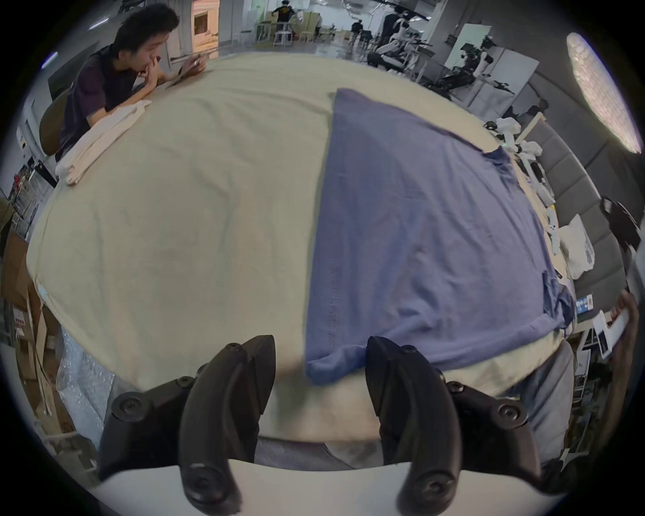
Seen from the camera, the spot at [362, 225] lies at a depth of 184 mm.
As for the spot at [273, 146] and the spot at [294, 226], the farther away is the spot at [273, 146].
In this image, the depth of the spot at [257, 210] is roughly 159 mm.
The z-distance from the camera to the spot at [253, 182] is 168 mm.
